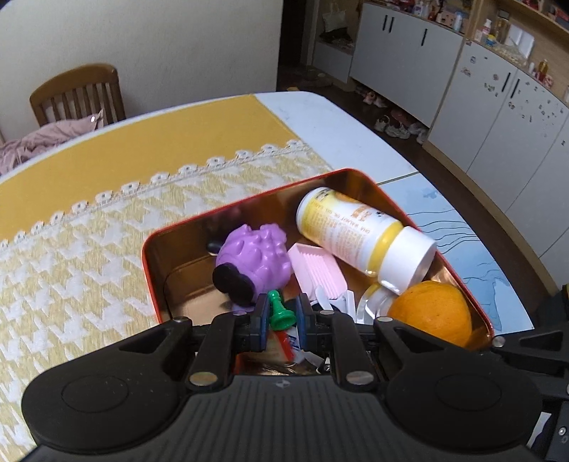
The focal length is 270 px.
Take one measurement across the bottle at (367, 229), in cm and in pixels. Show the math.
Physical size: about 4.2 cm
Edges: (347, 263), (379, 211)
Apparent size = sqrt((379 - 347)^2 + (263 - 211)^2) = 61 px
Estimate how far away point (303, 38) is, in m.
2.33
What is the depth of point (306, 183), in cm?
20.2
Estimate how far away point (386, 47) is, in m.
1.62
